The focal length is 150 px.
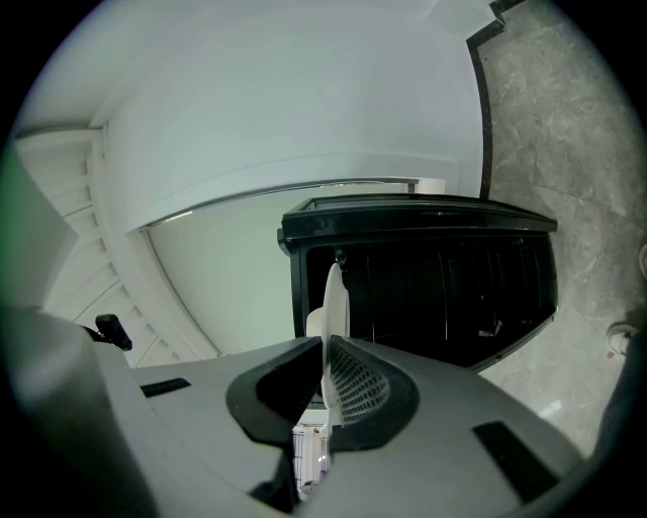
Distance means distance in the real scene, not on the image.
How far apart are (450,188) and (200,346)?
315.2cm

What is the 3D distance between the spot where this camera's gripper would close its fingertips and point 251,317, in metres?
1.713

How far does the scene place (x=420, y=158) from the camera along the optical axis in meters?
0.627

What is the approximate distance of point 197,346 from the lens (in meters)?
1.590

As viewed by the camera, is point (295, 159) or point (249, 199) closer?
point (295, 159)

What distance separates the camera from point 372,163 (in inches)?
26.09

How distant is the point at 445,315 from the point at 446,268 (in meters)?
0.343

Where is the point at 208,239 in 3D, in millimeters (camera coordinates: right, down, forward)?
(-1002, -160, 1116)

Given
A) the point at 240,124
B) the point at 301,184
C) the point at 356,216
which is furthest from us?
the point at 301,184

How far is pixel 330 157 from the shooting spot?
66.4 centimetres

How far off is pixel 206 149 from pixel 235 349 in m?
2.359

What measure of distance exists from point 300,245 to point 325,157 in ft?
1.881

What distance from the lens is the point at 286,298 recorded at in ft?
4.543

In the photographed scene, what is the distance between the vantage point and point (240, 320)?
1529 mm

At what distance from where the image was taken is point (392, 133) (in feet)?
1.868

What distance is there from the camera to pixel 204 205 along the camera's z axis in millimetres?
984

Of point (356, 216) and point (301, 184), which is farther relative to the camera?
point (301, 184)

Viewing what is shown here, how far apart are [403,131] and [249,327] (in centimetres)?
214.5

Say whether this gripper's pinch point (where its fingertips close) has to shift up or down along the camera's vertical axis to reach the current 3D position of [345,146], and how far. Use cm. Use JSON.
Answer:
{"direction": "up", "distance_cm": 58.2}

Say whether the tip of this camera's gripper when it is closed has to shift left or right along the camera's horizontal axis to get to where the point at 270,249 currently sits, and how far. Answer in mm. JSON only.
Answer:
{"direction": "left", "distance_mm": 433}

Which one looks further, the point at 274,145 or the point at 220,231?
the point at 220,231

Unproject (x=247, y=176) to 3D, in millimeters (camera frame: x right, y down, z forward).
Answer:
(-435, -450, 732)

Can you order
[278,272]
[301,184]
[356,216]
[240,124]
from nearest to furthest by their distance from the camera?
1. [356,216]
2. [240,124]
3. [301,184]
4. [278,272]

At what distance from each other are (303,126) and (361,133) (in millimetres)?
274

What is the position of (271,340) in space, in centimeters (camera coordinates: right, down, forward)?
(-66.1, 99.9, 166.6)

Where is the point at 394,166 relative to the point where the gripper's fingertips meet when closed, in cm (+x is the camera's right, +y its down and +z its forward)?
(35.2, -51.3, 55.6)

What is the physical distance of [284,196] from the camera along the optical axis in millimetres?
992
